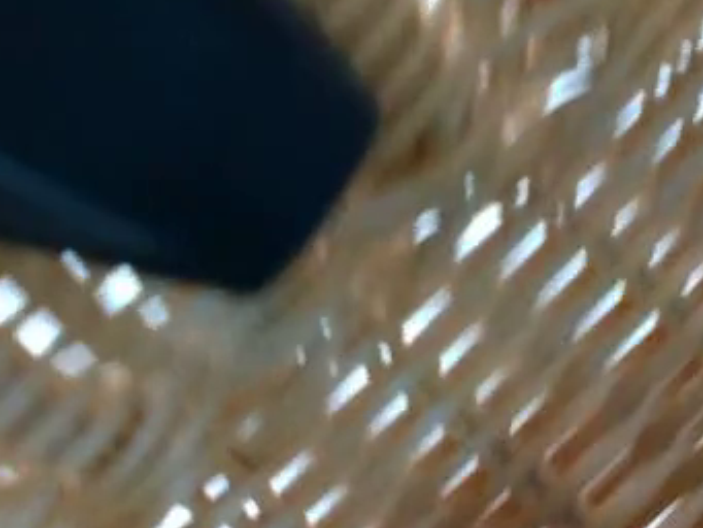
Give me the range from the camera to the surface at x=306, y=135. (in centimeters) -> 11.5 centimeters.
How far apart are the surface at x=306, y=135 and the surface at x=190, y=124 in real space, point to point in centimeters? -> 1.4 centimeters.
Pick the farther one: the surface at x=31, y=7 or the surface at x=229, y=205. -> The surface at x=229, y=205.
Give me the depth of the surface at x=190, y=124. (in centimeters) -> 10.4 centimeters.
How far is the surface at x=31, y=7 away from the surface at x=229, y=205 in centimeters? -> 2.7 centimeters.
